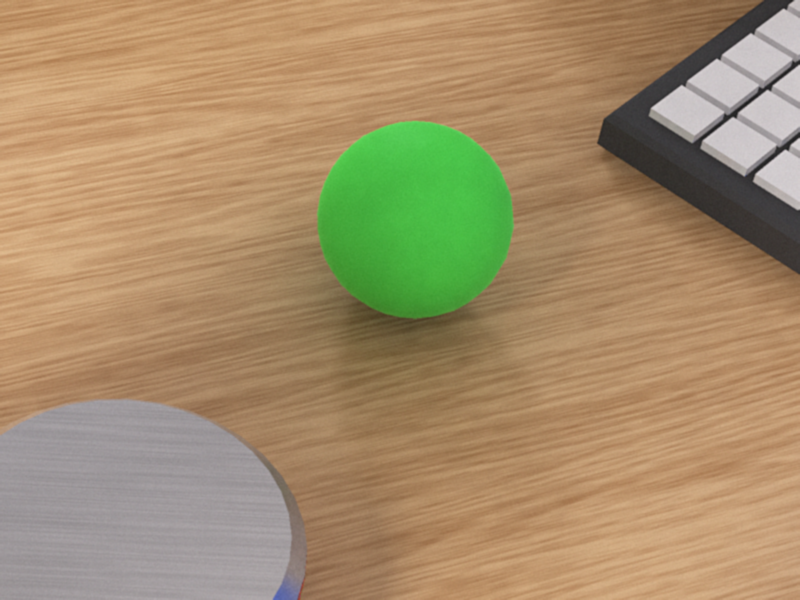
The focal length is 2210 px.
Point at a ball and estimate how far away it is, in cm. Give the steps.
Position in the image: (415, 219)
Endpoints: (346, 150), (484, 289)
Size in the image = sqrt((484 - 346)^2 + (289 - 150)^2) = 196 px
True size ≈ 5.2 cm
Depth = focal length * true size / size in the image = 2210 * 5.2 / 196 = 58.6 cm
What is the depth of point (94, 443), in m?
0.51
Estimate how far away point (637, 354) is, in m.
0.61
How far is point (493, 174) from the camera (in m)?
0.58
